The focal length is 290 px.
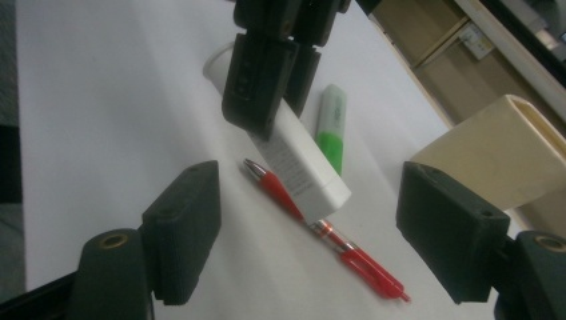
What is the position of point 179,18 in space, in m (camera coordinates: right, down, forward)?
(-0.088, -0.122, 0.248)

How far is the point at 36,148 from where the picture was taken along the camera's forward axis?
0.452ft

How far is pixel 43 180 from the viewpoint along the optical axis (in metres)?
0.132

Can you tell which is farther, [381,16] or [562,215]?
[381,16]

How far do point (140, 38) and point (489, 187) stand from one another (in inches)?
11.86

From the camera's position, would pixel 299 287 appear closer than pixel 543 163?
Yes

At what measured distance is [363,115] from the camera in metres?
0.330

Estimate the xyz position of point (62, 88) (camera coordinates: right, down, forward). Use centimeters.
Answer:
(-12.2, -4.0, 16.0)

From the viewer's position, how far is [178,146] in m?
0.179

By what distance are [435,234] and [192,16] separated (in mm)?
264

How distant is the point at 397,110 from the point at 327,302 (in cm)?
29.1

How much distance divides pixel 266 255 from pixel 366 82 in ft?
0.959

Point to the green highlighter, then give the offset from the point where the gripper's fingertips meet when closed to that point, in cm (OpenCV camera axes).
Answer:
(333, 127), offset (3.6, -3.5, 14.4)

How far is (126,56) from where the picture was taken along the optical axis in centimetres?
19.6

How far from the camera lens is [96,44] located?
0.188 metres

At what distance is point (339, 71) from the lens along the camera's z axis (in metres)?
0.358

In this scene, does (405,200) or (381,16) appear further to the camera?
(381,16)

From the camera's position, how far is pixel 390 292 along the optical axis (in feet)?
0.635
